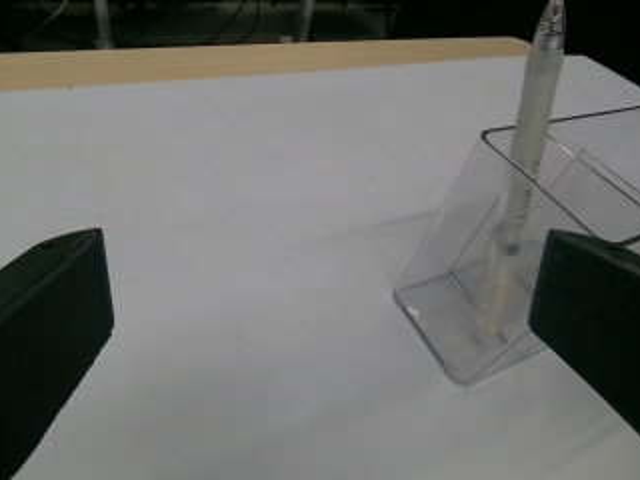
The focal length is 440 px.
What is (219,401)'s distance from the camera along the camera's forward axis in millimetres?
180

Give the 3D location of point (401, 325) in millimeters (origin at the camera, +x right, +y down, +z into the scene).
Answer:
(41, 44, 227)

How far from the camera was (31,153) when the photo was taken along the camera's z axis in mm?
250

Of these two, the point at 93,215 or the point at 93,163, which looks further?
the point at 93,163

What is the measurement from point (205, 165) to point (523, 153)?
184 mm

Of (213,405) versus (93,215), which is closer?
(213,405)

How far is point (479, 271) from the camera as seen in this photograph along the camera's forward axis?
0.600 ft

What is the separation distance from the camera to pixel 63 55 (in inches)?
14.12

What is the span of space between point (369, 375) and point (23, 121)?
26.4 cm

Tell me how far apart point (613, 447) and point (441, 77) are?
13.51 inches

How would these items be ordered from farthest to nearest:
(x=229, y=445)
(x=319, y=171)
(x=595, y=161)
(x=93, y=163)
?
(x=319, y=171), (x=93, y=163), (x=595, y=161), (x=229, y=445)

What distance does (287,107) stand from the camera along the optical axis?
1.117 feet

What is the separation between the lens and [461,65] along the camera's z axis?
1.525 ft

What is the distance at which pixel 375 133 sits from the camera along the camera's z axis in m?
0.34

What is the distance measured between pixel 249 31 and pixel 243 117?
160.6cm

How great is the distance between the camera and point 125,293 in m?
0.20

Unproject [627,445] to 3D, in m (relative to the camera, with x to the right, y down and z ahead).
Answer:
(0.142, 0.095, 0.209)

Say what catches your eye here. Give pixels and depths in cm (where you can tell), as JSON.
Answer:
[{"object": "holder", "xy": [559, 211], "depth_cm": 14.5}, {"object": "pen", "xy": [525, 159]}]
